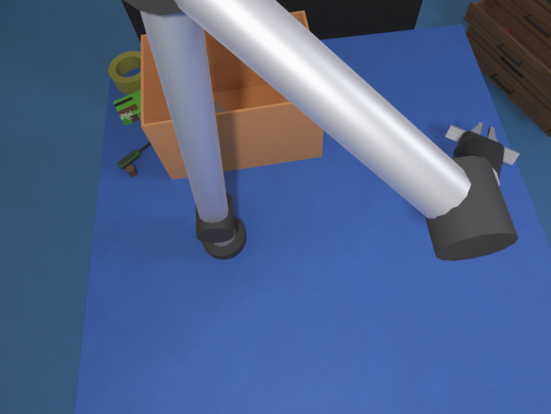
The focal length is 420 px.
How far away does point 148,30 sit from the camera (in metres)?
0.41

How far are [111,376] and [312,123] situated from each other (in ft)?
2.22

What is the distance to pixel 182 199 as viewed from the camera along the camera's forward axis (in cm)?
102.0

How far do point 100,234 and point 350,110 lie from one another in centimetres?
80.1

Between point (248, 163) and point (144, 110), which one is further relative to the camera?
point (248, 163)

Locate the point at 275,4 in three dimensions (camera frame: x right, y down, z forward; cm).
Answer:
(0.0, -17.3, 35.7)

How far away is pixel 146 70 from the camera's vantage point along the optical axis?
0.94m

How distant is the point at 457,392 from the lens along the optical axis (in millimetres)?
803

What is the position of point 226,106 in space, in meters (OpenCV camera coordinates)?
(-0.133, -0.271, 1.130)

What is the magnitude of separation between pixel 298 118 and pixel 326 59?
53.6 cm

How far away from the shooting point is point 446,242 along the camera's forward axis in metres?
0.40

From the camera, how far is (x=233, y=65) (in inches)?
42.37

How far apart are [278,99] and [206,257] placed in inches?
18.59

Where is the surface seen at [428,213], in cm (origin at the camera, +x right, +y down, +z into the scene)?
(15.2, 0.7, 41.5)

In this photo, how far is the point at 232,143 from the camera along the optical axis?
94.3 cm

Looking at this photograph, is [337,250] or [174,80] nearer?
[174,80]

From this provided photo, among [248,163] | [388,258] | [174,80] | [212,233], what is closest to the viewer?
[174,80]

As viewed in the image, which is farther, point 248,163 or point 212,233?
point 248,163

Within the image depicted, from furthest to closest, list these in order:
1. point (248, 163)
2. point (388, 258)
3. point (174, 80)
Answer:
point (248, 163) > point (388, 258) > point (174, 80)

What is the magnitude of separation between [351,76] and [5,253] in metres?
2.11

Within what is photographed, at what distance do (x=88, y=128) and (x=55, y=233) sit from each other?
60.8cm

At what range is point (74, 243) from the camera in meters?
1.97

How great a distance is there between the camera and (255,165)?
1.04 m
